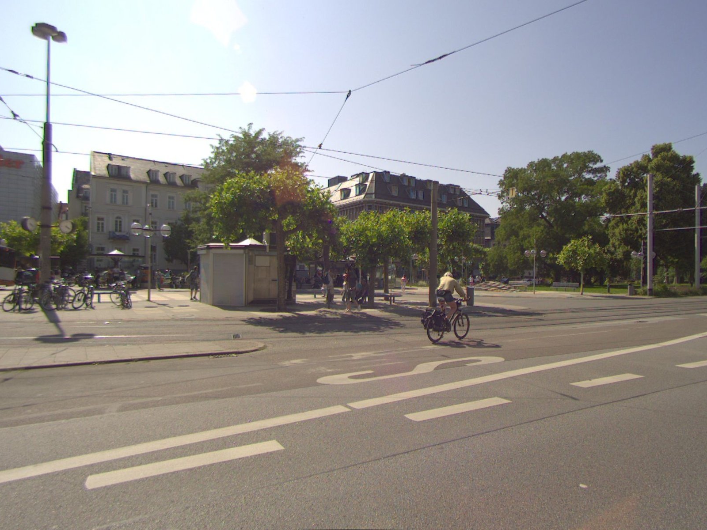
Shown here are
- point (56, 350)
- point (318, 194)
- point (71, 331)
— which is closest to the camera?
point (56, 350)

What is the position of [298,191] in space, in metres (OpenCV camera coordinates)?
(-2.23, -2.88, 17.84)

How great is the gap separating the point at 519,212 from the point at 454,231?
56575 millimetres

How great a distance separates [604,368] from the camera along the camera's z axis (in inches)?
288

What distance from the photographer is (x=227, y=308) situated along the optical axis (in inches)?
738

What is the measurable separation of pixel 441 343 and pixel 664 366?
4.32 meters

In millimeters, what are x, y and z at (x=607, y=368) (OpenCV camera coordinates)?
(4294, 1685, 7320)

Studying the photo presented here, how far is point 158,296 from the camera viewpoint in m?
25.7

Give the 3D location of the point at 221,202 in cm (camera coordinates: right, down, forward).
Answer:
(-524, -236, 1727)

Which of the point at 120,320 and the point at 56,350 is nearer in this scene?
the point at 56,350

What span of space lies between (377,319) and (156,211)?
2279 inches

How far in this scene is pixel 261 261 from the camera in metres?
20.2

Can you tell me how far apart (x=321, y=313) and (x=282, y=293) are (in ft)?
7.14

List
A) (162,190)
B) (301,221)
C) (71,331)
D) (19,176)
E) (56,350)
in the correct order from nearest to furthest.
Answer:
1. (56,350)
2. (71,331)
3. (301,221)
4. (19,176)
5. (162,190)

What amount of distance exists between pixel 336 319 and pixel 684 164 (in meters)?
47.9

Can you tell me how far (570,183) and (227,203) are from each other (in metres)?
62.3

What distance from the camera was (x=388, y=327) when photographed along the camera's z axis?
1412 cm

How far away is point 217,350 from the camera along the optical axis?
930cm

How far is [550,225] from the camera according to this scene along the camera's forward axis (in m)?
63.9

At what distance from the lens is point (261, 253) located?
20.2 meters

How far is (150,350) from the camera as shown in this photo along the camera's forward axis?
31.2 ft

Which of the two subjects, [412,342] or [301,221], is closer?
[412,342]

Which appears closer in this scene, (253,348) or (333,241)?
(253,348)
